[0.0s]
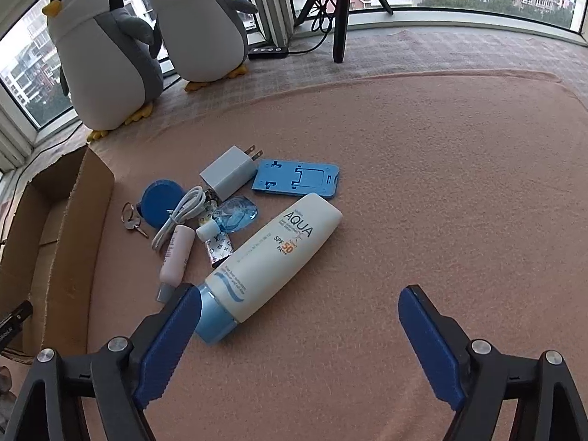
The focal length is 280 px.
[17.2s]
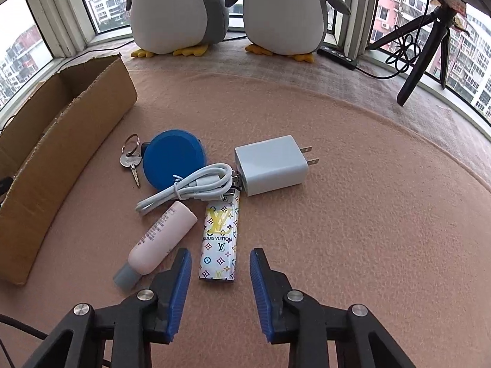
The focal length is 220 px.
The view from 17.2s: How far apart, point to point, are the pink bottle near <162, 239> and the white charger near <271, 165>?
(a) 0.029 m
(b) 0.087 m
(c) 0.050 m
b
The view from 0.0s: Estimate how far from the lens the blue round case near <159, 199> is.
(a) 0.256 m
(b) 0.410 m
a
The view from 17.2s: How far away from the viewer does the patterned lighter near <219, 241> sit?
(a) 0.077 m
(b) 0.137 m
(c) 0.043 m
b
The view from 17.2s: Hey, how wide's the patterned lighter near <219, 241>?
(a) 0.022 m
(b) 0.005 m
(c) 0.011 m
a
